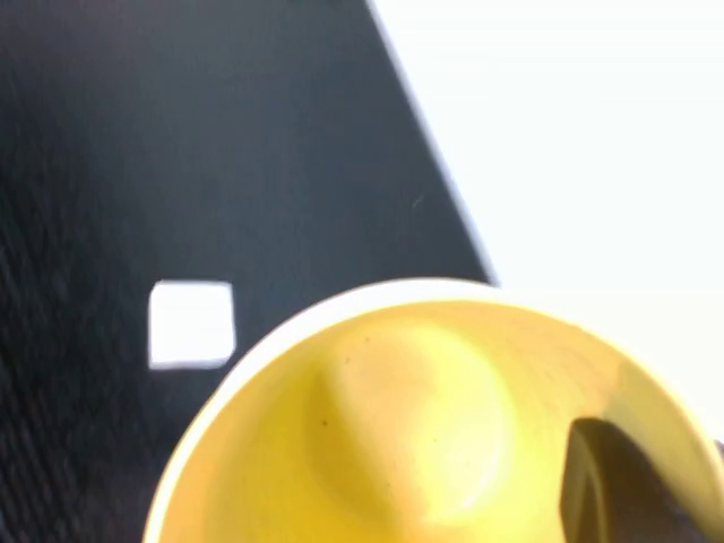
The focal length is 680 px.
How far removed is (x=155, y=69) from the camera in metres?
0.348

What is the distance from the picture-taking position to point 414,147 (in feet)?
1.285

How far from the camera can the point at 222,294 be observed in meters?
0.325

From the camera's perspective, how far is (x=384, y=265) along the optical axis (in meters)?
0.360

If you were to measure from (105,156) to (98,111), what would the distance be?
2.4 cm

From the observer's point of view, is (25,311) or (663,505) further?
(25,311)

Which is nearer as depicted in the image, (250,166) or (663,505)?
(663,505)

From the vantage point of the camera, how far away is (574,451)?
4.22 inches

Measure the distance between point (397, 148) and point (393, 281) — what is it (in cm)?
8.1

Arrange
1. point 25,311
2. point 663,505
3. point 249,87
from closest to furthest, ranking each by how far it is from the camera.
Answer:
point 663,505
point 25,311
point 249,87

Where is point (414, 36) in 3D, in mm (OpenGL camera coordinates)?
(37, 145, -408)

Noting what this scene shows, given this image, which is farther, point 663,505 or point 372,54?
point 372,54

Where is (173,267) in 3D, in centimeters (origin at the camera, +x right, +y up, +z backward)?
(-8.4, 0.6, -32.1)

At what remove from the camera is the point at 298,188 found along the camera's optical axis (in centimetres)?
35.8

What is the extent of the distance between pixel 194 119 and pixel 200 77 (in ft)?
0.078

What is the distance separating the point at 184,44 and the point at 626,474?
0.327 meters

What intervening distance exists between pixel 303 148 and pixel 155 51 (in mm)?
89

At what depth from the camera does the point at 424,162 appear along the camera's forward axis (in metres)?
0.390

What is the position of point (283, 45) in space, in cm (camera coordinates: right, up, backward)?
(-3.8, 12.9, -37.8)

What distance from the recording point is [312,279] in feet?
1.126

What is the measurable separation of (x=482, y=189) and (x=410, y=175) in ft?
0.142

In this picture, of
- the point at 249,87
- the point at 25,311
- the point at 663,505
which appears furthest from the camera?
the point at 249,87

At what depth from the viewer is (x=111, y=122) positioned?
334mm
